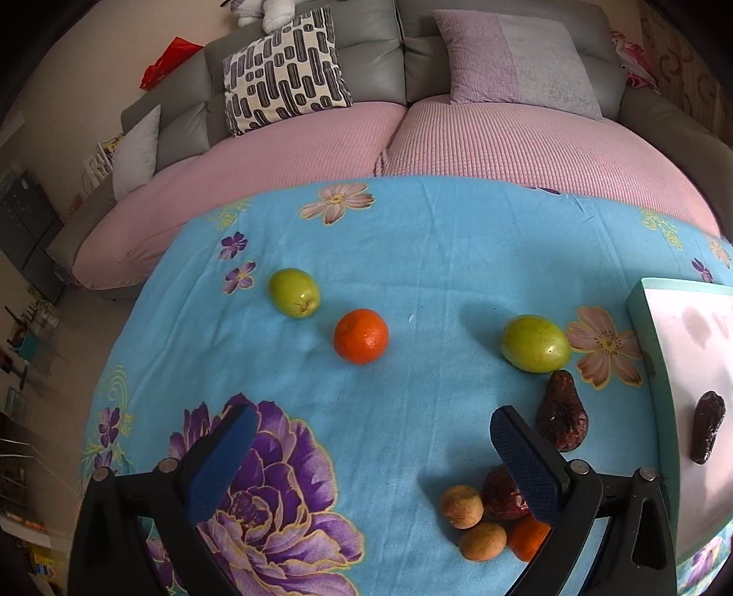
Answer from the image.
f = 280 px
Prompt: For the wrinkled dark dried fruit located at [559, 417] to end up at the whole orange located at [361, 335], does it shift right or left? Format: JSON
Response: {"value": "left"}

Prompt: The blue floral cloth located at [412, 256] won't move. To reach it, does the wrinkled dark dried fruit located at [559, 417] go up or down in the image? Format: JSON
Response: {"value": "up"}

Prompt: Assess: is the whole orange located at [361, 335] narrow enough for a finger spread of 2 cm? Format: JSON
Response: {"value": false}

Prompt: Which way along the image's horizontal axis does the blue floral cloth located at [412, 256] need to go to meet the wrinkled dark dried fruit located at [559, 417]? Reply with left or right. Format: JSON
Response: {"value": "right"}

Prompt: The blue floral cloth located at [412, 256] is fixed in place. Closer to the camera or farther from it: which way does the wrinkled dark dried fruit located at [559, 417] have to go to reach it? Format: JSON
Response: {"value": "farther"}

